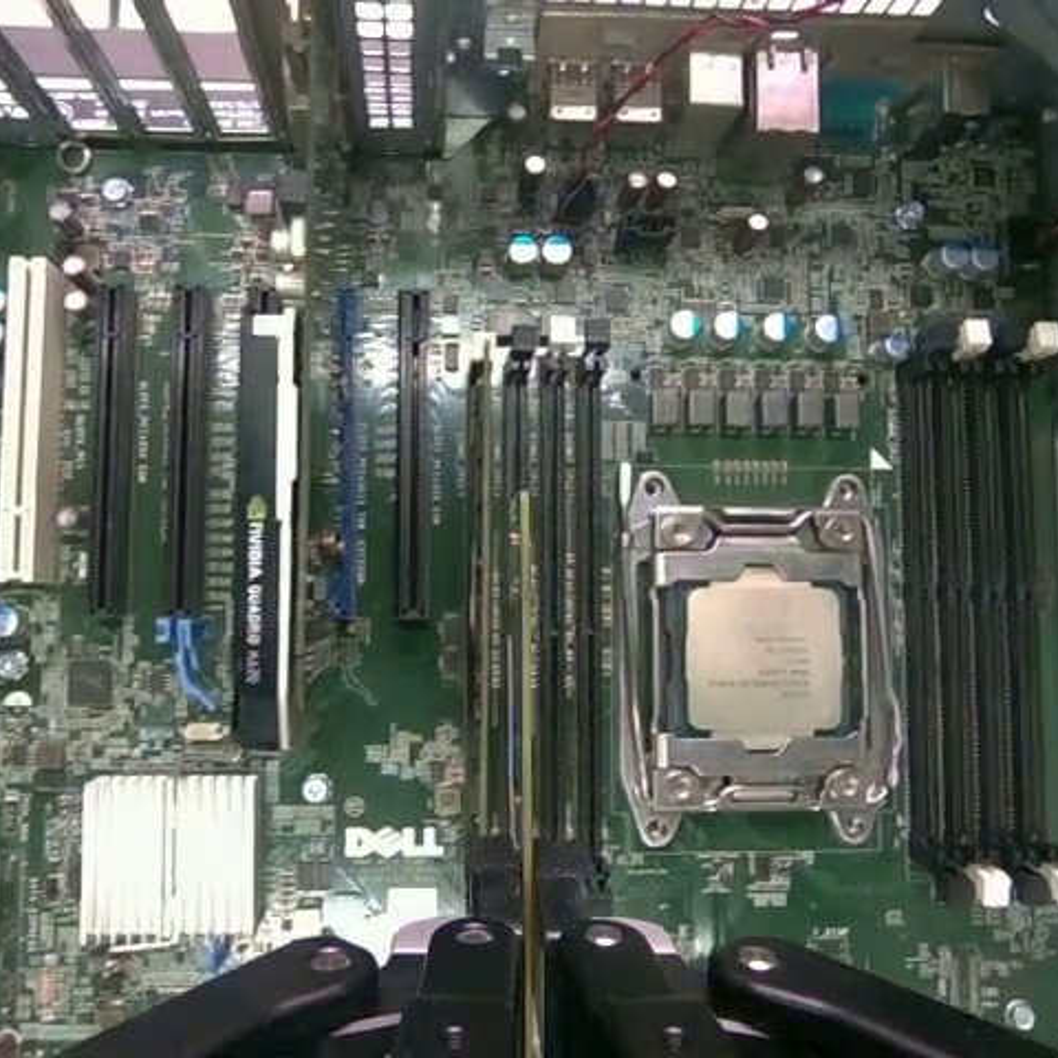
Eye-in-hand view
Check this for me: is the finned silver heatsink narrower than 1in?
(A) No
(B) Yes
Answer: A
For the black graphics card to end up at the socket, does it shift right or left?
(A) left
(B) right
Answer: B
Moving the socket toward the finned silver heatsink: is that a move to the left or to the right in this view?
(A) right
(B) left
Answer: B
